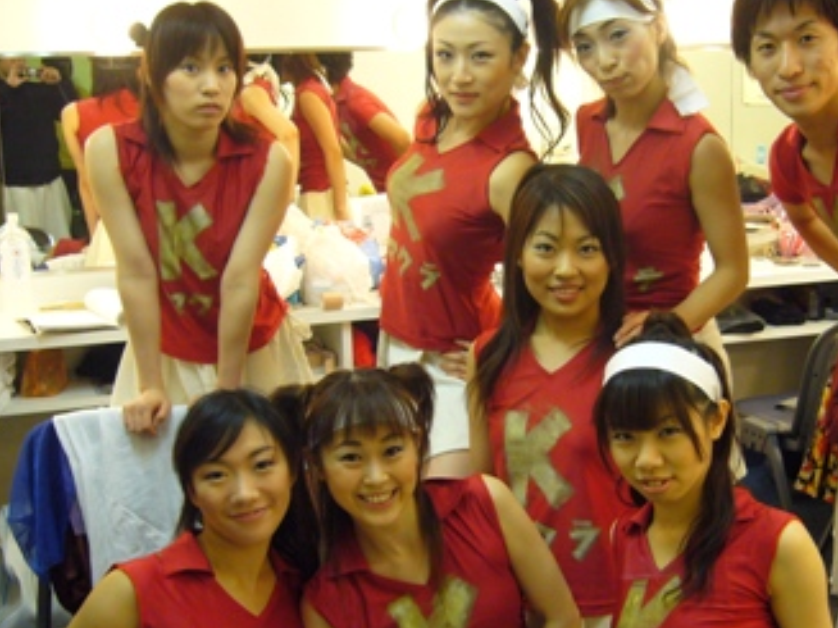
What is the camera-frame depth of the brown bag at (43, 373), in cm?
326.0
